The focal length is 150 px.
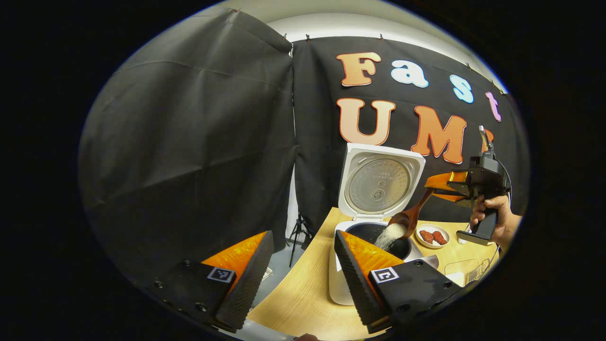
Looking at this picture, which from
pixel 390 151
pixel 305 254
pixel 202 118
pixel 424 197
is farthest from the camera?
pixel 305 254

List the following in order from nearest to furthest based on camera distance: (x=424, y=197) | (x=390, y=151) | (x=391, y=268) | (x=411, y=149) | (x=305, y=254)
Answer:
1. (x=391, y=268)
2. (x=424, y=197)
3. (x=390, y=151)
4. (x=305, y=254)
5. (x=411, y=149)

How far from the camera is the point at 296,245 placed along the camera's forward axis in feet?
4.341

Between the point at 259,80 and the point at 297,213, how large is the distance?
108.3cm

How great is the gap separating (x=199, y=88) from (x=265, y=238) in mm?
545

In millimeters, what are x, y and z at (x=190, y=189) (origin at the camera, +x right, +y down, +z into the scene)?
(-359, 61, 388)

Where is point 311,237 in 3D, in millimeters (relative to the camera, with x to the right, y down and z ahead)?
(87, 646, 1204)

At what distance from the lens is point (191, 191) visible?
39.3 centimetres

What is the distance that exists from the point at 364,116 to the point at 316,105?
0.331 m

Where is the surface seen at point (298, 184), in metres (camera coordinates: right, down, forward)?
(-0.024, 0.101, 1.079)

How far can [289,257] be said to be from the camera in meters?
1.197

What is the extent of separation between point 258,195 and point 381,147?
61.7cm

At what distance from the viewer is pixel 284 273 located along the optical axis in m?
1.008

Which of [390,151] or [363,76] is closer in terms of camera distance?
[390,151]

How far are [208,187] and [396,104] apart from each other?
0.991 meters

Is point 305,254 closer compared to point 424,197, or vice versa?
point 424,197

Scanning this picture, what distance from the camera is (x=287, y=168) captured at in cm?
98.3

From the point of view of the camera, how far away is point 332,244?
1.703 feet

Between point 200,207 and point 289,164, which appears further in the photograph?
point 289,164

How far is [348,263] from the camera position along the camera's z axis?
93 mm

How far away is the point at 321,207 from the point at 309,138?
0.572 m

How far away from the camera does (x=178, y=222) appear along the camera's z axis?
347mm

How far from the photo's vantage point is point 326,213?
1096mm
